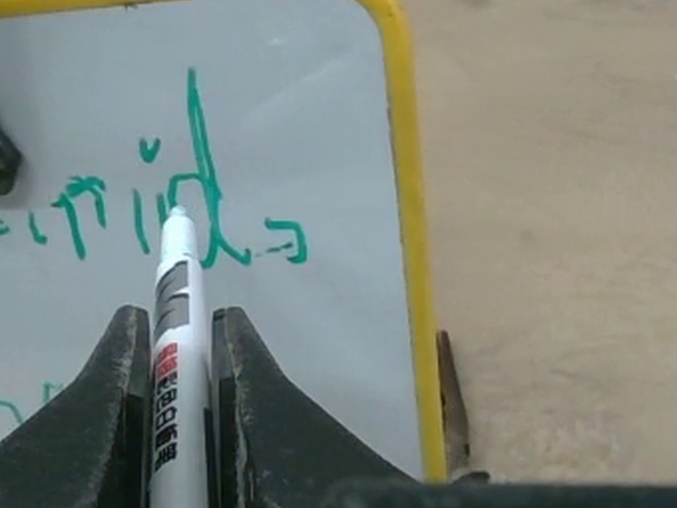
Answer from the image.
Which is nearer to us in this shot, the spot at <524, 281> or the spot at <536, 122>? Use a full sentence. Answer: Of the two, the spot at <524, 281> and the spot at <536, 122>, the one nearest the camera is the spot at <524, 281>.
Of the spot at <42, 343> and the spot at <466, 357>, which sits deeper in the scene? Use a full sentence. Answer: Of the spot at <42, 343> and the spot at <466, 357>, the one with the larger depth is the spot at <466, 357>.
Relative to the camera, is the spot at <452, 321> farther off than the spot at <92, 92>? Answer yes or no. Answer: yes
